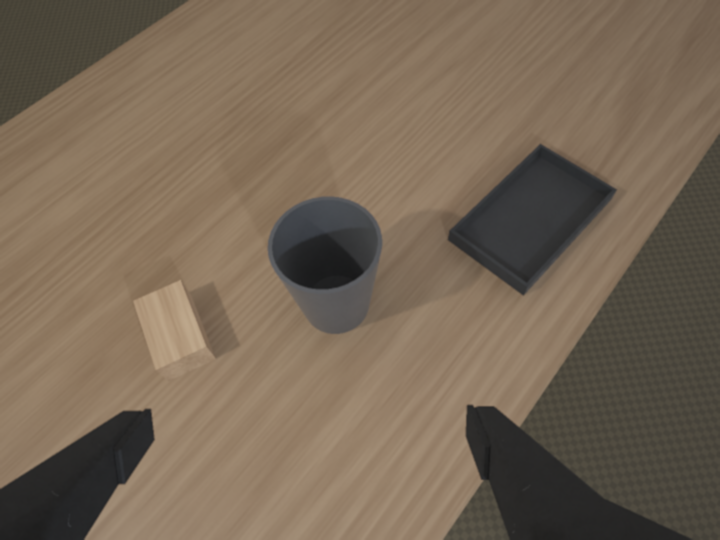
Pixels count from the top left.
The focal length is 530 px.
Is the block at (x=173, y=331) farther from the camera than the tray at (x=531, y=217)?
no
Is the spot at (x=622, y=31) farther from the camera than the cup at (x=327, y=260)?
yes
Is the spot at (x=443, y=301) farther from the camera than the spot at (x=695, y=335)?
no
